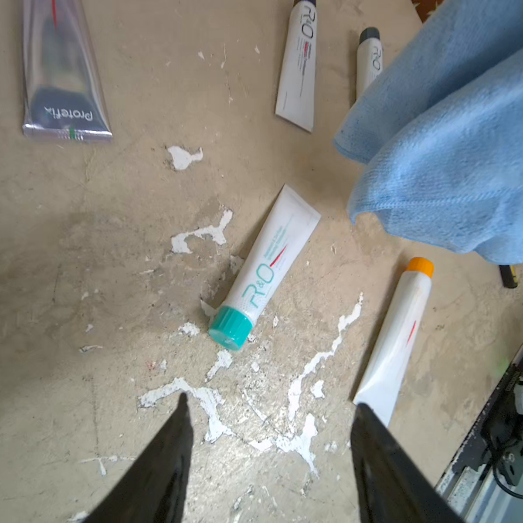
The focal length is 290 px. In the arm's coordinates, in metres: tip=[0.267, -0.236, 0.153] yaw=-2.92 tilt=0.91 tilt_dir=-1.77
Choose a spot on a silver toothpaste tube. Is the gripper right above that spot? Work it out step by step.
Silver toothpaste tube: pixel (63, 93)
Spot straight below the gripper: (186, 392)
Gap right in the picture ≈ -0.110 m
Gap up in the picture ≈ 0.191 m
Picture right, in the arm's axes = (cos(yaw), sin(yaw)) = (cos(-2.92), sin(-2.92)) = (-0.976, -0.220)
Picture up, in the arm's axes = (-sin(yaw), cos(yaw)) = (0.220, -0.976)
Move = gap right * picture right + gap up * picture up = -0.110 * (-0.976, -0.220) + 0.191 * (0.220, -0.976) = (0.149, -0.162) m
Target = tip + move = (0.267, -0.236) + (0.149, -0.162) = (0.416, -0.398) m
Distance to move = sqrt(0.149^2 + (-0.162)^2) = 0.220 m
Lined up (within 0.02 m)? 0.220 >= 0.02, so no
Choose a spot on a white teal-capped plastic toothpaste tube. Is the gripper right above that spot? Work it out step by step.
White teal-capped plastic toothpaste tube: pixel (293, 219)
Spot straight below the gripper: (186, 392)
Gap right in the picture ≈ 0.083 m
Gap up in the picture ≈ 0.142 m
Picture right, in the arm's axes = (cos(yaw), sin(yaw)) = (cos(-2.92), sin(-2.92)) = (-0.976, -0.220)
Picture up, in the arm's axes = (-sin(yaw), cos(yaw)) = (0.220, -0.976)
Move = gap right * picture right + gap up * picture up = 0.083 * (-0.976, -0.220) + 0.142 * (0.220, -0.976) = (-0.050, -0.157) m
Target = tip + move = (0.267, -0.236) + (-0.050, -0.157) = (0.217, -0.393) m
Distance to move = sqrt((-0.050)^2 + (-0.157)^2) = 0.165 m
Lined up (within 0.02 m)? 0.165 >= 0.02, so no
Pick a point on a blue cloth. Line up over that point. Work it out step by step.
Blue cloth: pixel (478, 135)
Spot straight below the gripper: (186, 392)
Gap right in the picture ≈ 0.107 m
Gap up in the picture ≈ 0.126 m
Picture right, in the arm's axes = (cos(yaw), sin(yaw)) = (cos(-2.92), sin(-2.92)) = (-0.976, -0.220)
Picture up, in the arm's axes = (-sin(yaw), cos(yaw)) = (0.220, -0.976)
Move = gap right * picture right + gap up * picture up = 0.107 * (-0.976, -0.220) + 0.126 * (0.220, -0.976) = (-0.077, -0.147) m
Target = tip + move = (0.267, -0.236) + (-0.077, -0.147) = (0.190, -0.383) m
Distance to move = sqrt((-0.077)^2 + (-0.147)^2) = 0.166 m
Already lined up (within 0.02 m)? 0.166 >= 0.02, so no
